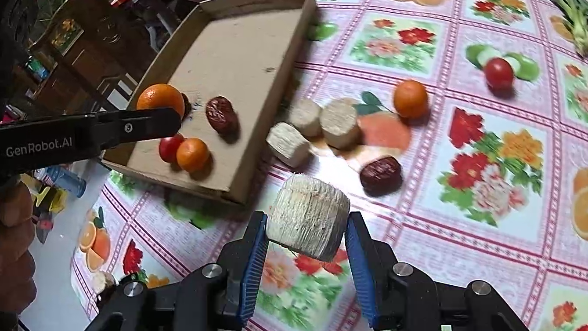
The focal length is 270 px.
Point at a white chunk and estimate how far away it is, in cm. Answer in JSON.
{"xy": [308, 215], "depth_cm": 10.3}
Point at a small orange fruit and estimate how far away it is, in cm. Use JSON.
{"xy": [411, 93], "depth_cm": 20.3}
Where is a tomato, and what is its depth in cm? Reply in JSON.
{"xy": [499, 72], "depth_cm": 18.7}
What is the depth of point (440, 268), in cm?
15.4
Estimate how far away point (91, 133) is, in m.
0.092
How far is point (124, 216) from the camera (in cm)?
25.6
